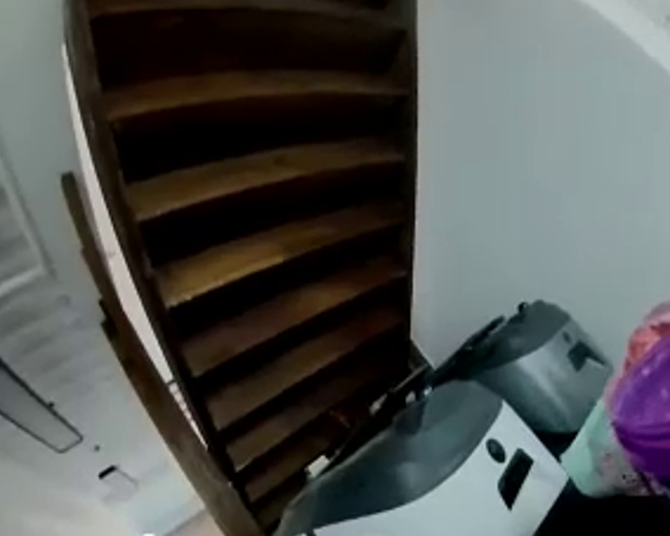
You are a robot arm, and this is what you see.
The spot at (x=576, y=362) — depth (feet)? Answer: 3.3
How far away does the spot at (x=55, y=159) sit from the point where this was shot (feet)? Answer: 3.6
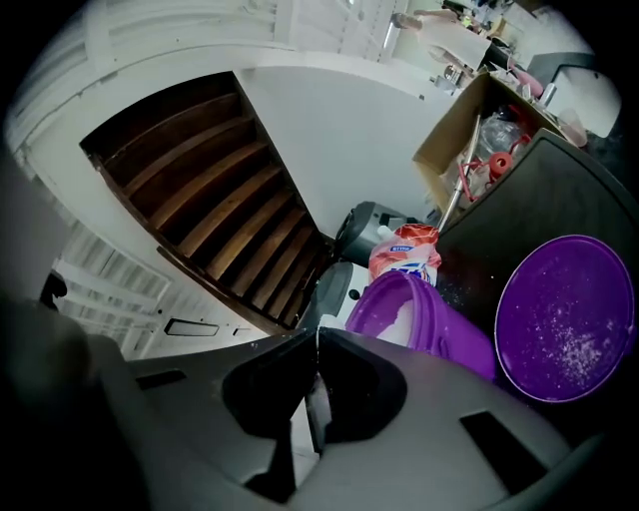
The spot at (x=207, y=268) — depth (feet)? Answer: 3.4
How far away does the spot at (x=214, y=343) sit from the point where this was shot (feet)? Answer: 9.6
